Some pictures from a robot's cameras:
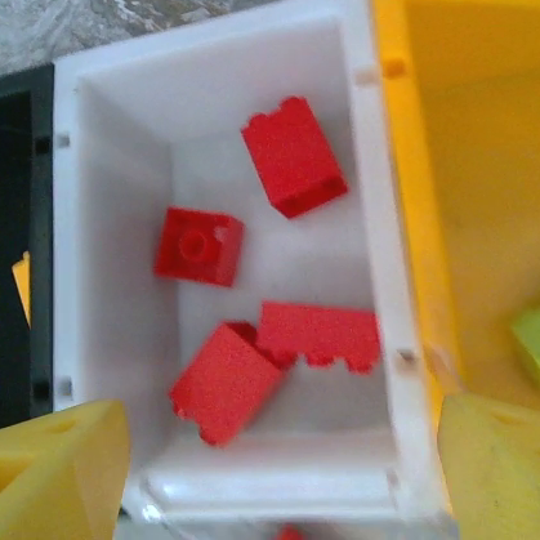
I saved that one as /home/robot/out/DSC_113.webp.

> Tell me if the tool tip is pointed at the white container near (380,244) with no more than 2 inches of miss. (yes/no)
yes
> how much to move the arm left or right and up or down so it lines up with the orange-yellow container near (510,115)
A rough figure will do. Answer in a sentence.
Depth aside, aligning with the orange-yellow container near (510,115) needs a move of 4 inches to the right and 1 inch up.
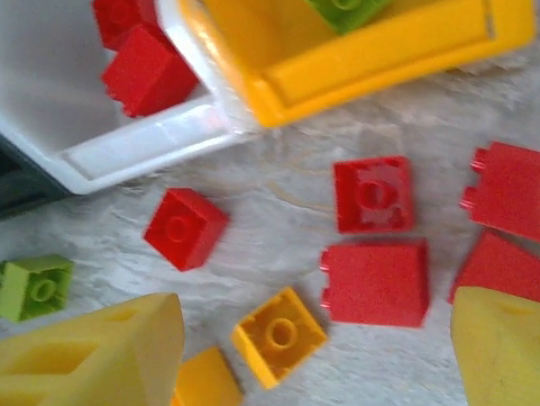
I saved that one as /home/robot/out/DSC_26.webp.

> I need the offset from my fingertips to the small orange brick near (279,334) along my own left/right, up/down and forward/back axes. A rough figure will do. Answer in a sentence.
The hand-frame displacement from the fingertips to the small orange brick near (279,334) is 1 inch to the left, 4 inches down and 3 inches forward.
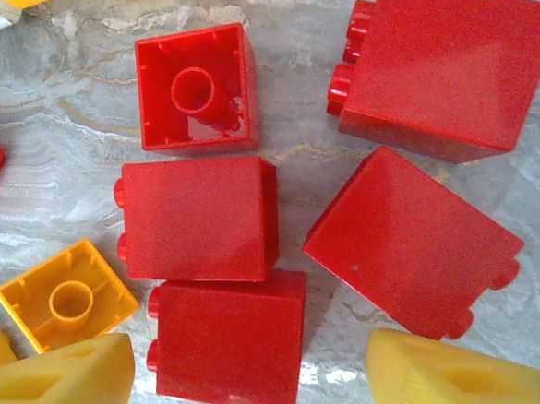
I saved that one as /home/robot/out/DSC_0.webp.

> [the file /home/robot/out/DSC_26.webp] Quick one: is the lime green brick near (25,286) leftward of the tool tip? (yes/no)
yes
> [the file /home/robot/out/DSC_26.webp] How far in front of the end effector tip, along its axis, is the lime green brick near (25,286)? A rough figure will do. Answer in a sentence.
For the fingertips to be even with the lime green brick near (25,286), the arm must advance 5 inches.
